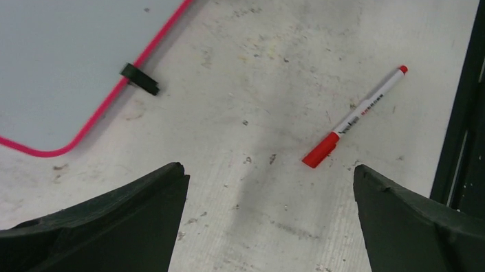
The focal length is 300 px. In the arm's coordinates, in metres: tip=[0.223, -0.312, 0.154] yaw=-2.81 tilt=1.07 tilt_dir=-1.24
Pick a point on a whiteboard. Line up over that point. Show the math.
Whiteboard: at (78, 19)
Where the gripper would land: (272, 180)
Gap right in the picture ≈ -0.158 m
Gap up in the picture ≈ 0.124 m
Picture right, in the arm's axes = (cos(yaw), sin(yaw)) = (cos(-2.81), sin(-2.81)) = (-0.946, -0.326)
Picture up, in the arm's axes = (-sin(yaw), cos(yaw)) = (0.326, -0.946)
Move = gap right × picture right + gap up × picture up = -0.158 × (-0.946, -0.326) + 0.124 × (0.326, -0.946) = (0.190, -0.066) m
Goal = tip + move = (0.223, -0.312) + (0.190, -0.066) = (0.413, -0.378) m
Distance to move = √(0.190² + (-0.066)²) = 0.201 m
Lined up already (within 0.02 m)? 0.201 ≥ 0.02, so no
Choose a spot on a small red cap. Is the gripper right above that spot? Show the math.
Small red cap: at (321, 151)
Where the gripper would land: (272, 180)
Gap right in the picture ≈ 0.047 m
Gap up in the picture ≈ 0.028 m
Picture right, in the arm's axes = (cos(yaw), sin(yaw)) = (cos(-2.81), sin(-2.81)) = (-0.946, -0.326)
Picture up, in the arm's axes = (-sin(yaw), cos(yaw)) = (0.326, -0.946)
Move = gap right × picture right + gap up × picture up = 0.047 × (-0.946, -0.326) + 0.028 × (0.326, -0.946) = (-0.035, -0.042) m
Goal = tip + move = (0.223, -0.312) + (-0.035, -0.042) = (0.188, -0.354) m
Distance to move = √((-0.035)² + (-0.042)²) = 0.055 m
Lined up (within 0.02 m)? 0.055 ≥ 0.02, so no
